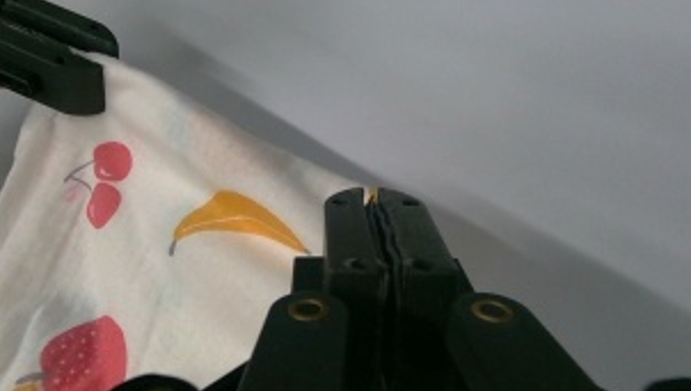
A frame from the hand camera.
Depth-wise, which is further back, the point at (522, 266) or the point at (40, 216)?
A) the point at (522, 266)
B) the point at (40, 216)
B
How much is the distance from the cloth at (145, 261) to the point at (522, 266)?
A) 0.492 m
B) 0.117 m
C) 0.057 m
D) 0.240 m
B
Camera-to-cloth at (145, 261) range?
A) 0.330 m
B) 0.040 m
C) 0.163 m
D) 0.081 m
C
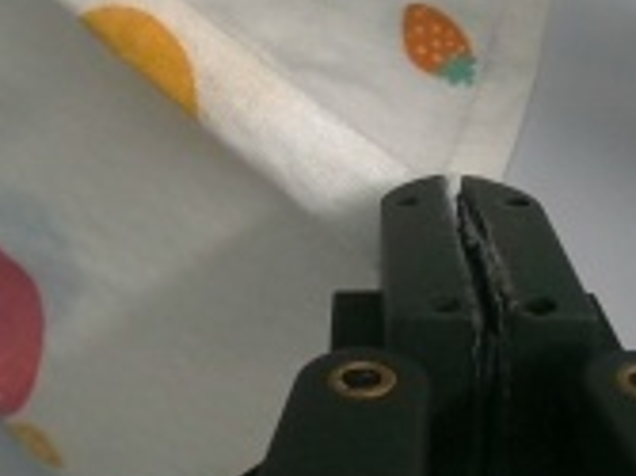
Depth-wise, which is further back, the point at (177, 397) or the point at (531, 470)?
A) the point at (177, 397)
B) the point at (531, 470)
A
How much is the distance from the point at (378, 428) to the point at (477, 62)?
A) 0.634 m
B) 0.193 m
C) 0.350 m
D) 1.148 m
B
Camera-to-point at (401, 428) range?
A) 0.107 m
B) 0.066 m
B
